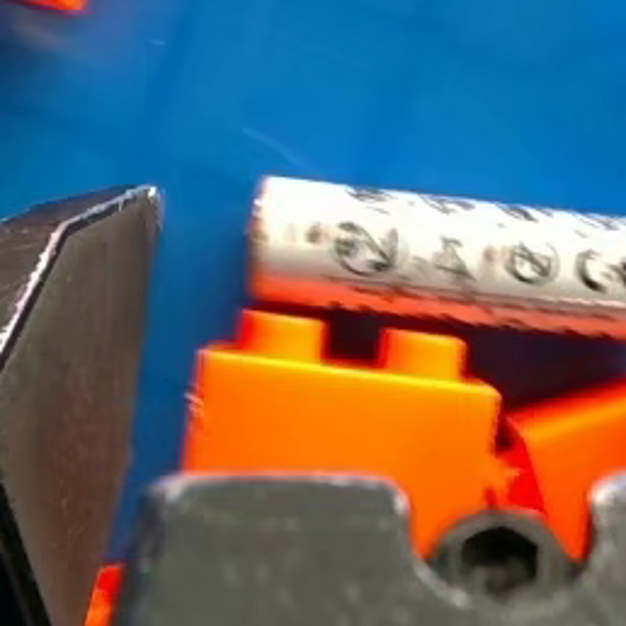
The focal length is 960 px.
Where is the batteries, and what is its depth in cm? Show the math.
Pixel: (471, 260)
Edge pixels: (464, 324), (477, 199)
Apparent size = sqrt((477 - 464)^2 + (324 - 199)^2) = 126 px
Physical size ≈ 1.4 cm
Depth = focal length * physical size / apparent size = 960 * 1.4 / 126 = 10.7 cm
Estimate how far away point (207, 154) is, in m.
0.116
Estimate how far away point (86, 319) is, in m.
0.079
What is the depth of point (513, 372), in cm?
11.8
